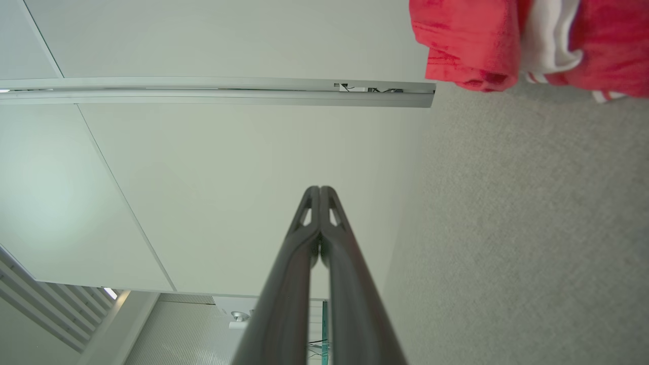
Is the spot at pixel <274, 199> in front of the spot at pixel <397, 118>, as seen from the camera?
[A] No [B] Yes
[A]
how far the spot at pixel <274, 199> from the spot at pixel <103, 257>
[A] 0.914 metres [B] 1.684 metres [C] 0.496 metres
[A]
What's the depth to the spot at pixel <500, 316>?
[A] 0.194 metres [B] 0.047 metres [C] 0.023 metres [D] 0.095 metres
[A]
Work out how far the spot at pixel <474, 194> is from the camera's viewpoint.
[A] 0.083 metres [B] 0.234 metres [C] 0.140 metres
[B]
From the camera, how far is the spot at pixel <138, 65>?
[A] 0.640 metres [B] 0.321 metres
[A]
Which one is farther, camera-wise: the spot at pixel <404, 182> or the spot at pixel <103, 257>?
[A] the spot at pixel <404, 182> [B] the spot at pixel <103, 257>
[B]
